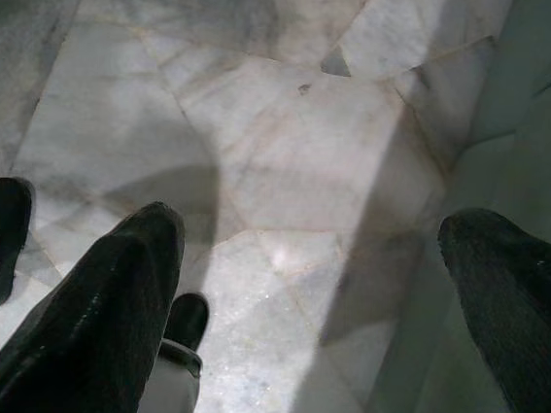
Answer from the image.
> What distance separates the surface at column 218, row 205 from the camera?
664 millimeters.
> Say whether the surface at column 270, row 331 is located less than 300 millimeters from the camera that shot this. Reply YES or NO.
NO.
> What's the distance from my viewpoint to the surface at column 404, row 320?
653 millimeters.
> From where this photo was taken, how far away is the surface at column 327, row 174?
688 millimeters.
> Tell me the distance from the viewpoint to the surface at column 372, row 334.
688 millimeters.
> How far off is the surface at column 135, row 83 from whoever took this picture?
649 millimeters.
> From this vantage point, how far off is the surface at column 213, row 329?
658 millimeters.
